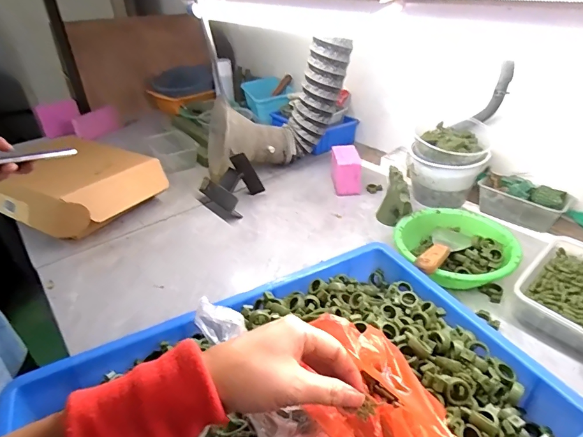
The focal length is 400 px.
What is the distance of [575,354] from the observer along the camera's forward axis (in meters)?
0.558

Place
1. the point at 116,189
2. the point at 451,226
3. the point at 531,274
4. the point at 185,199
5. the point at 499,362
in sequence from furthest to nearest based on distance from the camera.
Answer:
the point at 185,199, the point at 116,189, the point at 451,226, the point at 531,274, the point at 499,362

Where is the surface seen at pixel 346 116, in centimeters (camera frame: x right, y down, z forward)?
(17.0, -31.4, 121.4)

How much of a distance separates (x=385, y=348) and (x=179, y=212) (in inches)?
27.02

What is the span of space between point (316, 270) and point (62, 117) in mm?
1289

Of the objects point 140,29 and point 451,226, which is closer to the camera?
point 451,226

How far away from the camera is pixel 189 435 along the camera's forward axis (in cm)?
26.8

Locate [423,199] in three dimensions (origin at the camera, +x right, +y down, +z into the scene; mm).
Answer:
(303, -42, 907)

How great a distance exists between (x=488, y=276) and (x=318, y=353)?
16.98 inches

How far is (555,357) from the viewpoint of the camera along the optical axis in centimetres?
57.7

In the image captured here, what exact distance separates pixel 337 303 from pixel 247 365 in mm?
293

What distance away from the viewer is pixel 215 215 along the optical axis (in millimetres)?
925

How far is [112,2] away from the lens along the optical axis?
1574 millimetres

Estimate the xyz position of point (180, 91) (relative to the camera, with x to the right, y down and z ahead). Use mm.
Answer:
(-384, -438, 1359)

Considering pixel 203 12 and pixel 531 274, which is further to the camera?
pixel 203 12

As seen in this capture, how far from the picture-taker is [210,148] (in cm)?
111.2

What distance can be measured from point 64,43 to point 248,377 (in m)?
1.359

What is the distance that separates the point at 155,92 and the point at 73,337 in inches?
34.60

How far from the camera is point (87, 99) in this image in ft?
4.620

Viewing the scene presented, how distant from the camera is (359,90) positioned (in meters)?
1.211

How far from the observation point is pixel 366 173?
39.66 inches

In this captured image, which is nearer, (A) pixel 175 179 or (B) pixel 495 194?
(B) pixel 495 194

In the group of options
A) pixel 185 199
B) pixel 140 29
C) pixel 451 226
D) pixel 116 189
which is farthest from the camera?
pixel 140 29
